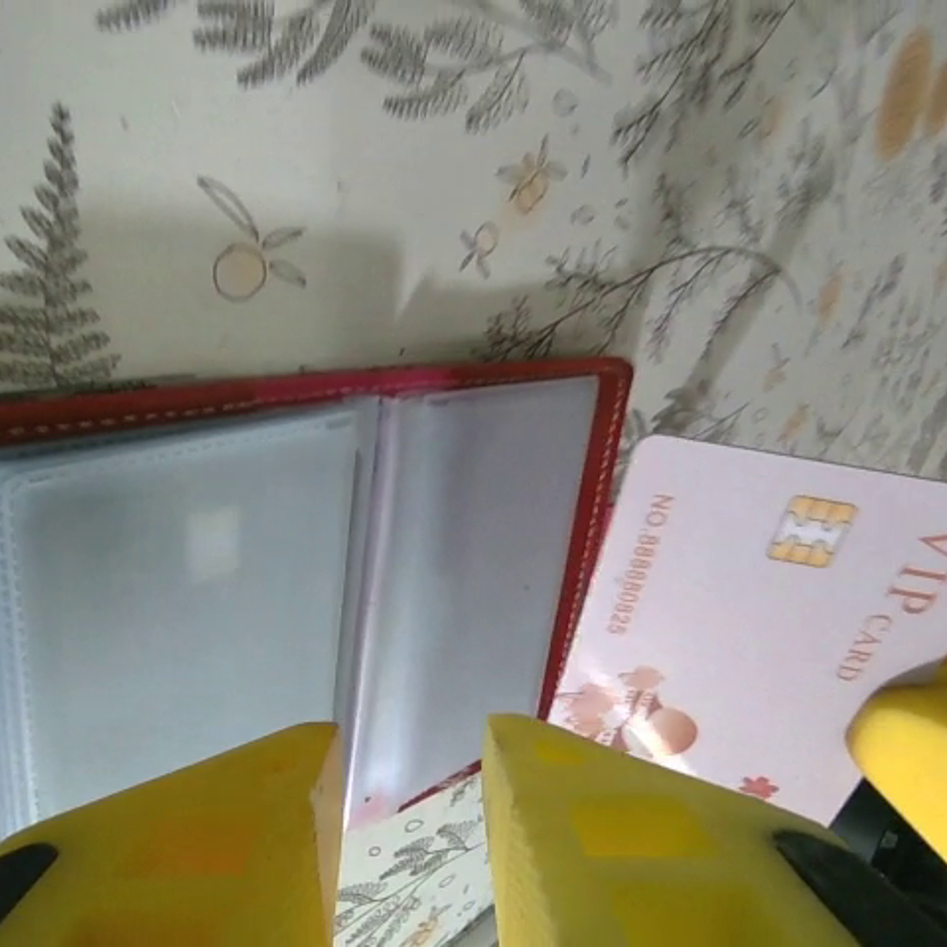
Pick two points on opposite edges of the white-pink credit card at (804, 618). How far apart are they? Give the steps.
True size ~ 5.4 cm
Edge pixels: (603, 549), (934, 664)
Size in pixels = sqrt((934 - 603)**2 + (664 - 549)**2) = 350 px
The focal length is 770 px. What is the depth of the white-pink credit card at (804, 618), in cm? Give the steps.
Distance = focal length * true size / size in pixels = 770 * 5.4 / 350 = 11.9 cm
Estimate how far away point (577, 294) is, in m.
0.167
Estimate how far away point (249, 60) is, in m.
0.101
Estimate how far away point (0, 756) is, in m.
0.100
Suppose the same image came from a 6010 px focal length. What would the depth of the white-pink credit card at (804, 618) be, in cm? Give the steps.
Distance = focal length * true size / size in pixels = 6010 * 5.4 / 350 = 92.7 cm
